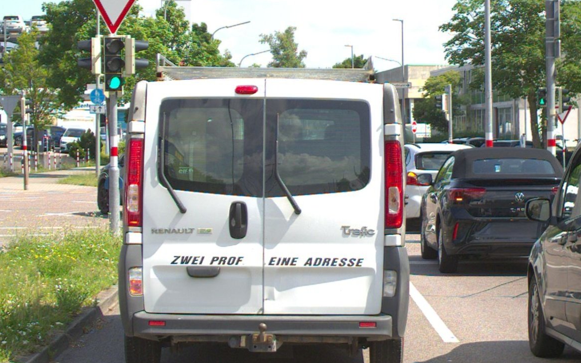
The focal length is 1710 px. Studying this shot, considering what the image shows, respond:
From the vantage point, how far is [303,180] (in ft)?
34.5

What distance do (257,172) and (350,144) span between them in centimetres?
72

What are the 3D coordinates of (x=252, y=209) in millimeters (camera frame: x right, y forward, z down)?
(-229, 10507, 171)

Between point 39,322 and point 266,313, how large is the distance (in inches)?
98.8

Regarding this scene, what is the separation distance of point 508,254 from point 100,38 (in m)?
48.4

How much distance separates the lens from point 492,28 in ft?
229

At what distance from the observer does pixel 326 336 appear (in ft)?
34.1

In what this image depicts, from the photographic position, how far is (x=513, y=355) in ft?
42.5

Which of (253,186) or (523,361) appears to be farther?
(523,361)

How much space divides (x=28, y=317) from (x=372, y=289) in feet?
10.5

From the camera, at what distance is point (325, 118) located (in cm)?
1053

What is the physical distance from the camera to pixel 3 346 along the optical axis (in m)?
11.5

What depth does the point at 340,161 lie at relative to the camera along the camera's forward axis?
12.7 m

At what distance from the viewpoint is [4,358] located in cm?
1103

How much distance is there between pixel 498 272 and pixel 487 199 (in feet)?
4.62

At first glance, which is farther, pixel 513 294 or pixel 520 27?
pixel 520 27

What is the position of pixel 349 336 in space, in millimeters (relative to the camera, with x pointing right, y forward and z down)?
(359, 10444, 934)

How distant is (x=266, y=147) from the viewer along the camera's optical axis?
34.6ft

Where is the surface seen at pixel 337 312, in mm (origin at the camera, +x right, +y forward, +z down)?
(290, 10560, 802)

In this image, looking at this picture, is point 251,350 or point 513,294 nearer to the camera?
point 251,350

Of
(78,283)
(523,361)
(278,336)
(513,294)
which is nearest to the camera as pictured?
(278,336)

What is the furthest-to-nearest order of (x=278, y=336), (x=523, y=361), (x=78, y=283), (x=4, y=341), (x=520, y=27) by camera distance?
(x=520, y=27) > (x=78, y=283) > (x=523, y=361) > (x=4, y=341) > (x=278, y=336)

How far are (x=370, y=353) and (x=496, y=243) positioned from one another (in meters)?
8.99
